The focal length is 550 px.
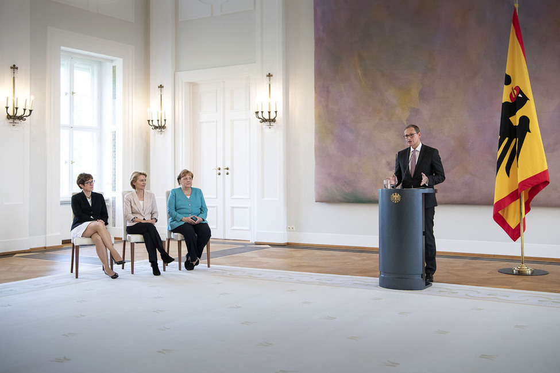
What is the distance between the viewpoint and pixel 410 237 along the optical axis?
180 inches

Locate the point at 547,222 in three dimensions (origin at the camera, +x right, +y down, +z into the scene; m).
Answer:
(3.20, 0.43, 6.59)

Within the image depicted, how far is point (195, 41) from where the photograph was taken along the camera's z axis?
9.19 metres

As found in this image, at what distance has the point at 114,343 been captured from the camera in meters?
3.10

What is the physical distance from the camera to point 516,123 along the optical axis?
5.62m

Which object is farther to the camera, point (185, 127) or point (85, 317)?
point (185, 127)

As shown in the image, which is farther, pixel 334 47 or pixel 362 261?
pixel 334 47

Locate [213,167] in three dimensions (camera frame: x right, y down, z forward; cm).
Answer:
(-110, -32, 916)

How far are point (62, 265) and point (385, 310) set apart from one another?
4009 mm

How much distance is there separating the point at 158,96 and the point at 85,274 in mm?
4530

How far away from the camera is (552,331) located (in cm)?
332

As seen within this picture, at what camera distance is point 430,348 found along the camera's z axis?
2.99 m

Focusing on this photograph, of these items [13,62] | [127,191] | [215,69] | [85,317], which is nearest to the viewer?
[85,317]

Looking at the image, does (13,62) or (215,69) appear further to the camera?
(215,69)

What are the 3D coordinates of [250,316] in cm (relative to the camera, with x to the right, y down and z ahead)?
(-20, 89, 375)

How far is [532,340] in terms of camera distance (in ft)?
10.3

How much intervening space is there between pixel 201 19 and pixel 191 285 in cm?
557

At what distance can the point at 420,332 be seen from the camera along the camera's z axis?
10.8 feet

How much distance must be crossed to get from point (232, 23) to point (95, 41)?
2175mm

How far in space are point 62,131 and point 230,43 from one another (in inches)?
120

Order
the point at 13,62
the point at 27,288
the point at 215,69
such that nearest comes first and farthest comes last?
the point at 27,288, the point at 13,62, the point at 215,69

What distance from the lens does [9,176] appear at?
24.6 ft

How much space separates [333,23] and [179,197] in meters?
3.68
